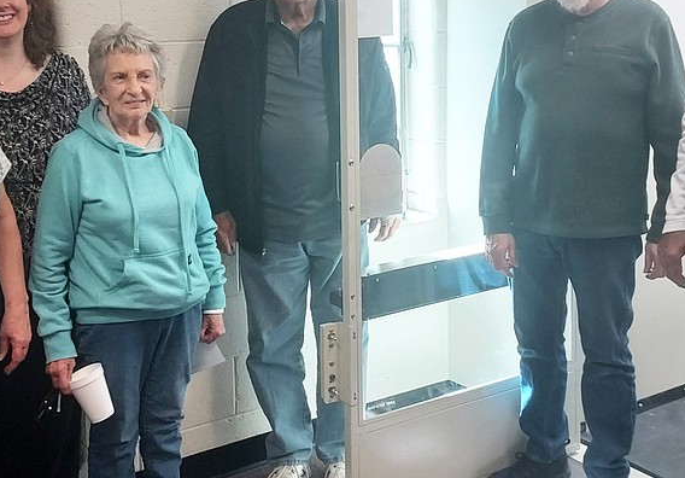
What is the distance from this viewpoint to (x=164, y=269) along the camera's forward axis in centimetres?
234

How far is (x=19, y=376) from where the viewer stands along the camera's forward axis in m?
2.44

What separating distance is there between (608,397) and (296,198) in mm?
993

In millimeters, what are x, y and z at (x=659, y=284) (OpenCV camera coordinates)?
(1097, 155, 3531)

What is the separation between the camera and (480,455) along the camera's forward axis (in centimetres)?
303

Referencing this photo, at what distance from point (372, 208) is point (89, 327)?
0.80 m

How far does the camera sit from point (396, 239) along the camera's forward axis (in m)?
2.84

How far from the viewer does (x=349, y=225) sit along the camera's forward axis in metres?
2.61

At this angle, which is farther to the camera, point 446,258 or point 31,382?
point 446,258

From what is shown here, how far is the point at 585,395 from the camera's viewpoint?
2.77 meters

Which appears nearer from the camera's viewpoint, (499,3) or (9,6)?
(9,6)

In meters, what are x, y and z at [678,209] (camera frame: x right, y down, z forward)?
(0.80, -0.07, 2.42)

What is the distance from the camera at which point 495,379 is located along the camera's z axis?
3.06m

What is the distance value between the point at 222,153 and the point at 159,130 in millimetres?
372

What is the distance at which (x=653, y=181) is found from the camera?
343cm

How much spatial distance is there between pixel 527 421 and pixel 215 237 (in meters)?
1.10

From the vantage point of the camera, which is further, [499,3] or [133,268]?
[499,3]

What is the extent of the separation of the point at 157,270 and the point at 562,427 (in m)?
1.34

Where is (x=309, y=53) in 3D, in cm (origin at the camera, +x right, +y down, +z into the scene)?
(-9, -50, 271)

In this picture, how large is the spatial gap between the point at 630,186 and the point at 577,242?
20cm

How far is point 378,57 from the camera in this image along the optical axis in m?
2.66
